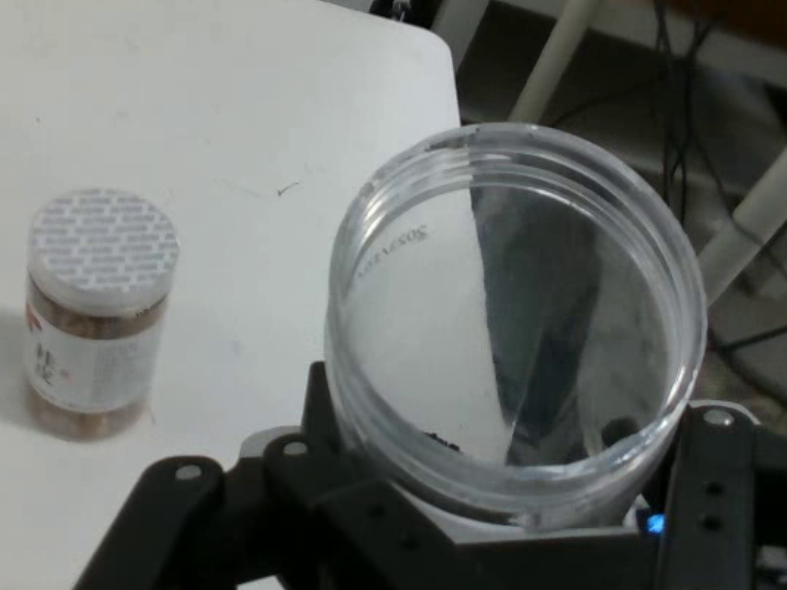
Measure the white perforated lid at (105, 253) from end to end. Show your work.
Physical size ≈ 6.2 cm
Opposite edges: (28, 253), (177, 253)
Size in the image = 177 − 28 = 149 px
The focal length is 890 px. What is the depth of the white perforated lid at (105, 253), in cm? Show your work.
Distance from the camera = focal length × physical size ÷ size in the image = 890 × 6.2 ÷ 149 = 37.0 cm
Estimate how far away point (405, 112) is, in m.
0.727
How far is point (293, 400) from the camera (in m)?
0.507
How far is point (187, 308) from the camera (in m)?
0.531
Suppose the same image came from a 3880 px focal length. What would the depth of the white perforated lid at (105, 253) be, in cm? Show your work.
Distance from the camera = focal length × physical size ÷ size in the image = 3880 × 6.2 ÷ 149 = 161.4 cm
